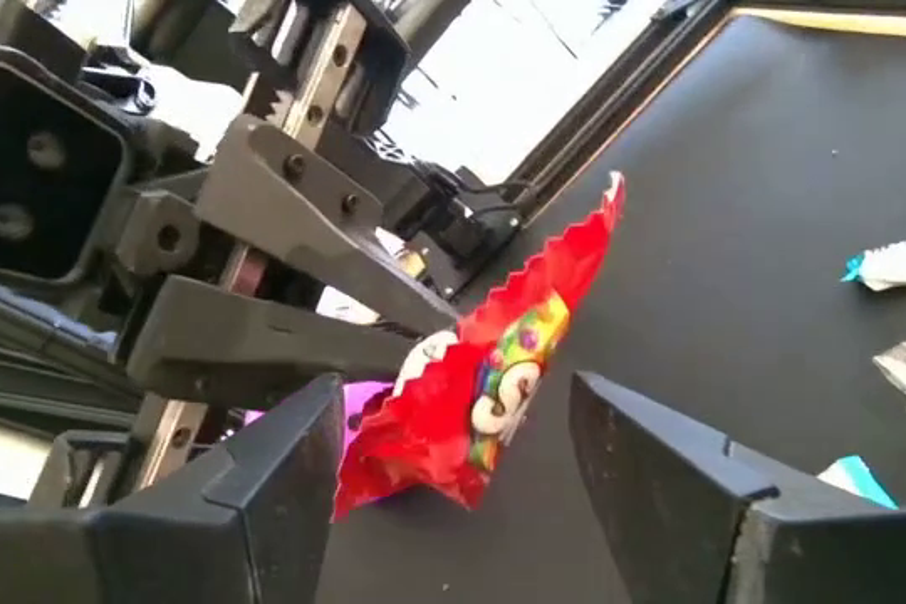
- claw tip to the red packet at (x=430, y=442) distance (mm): 12
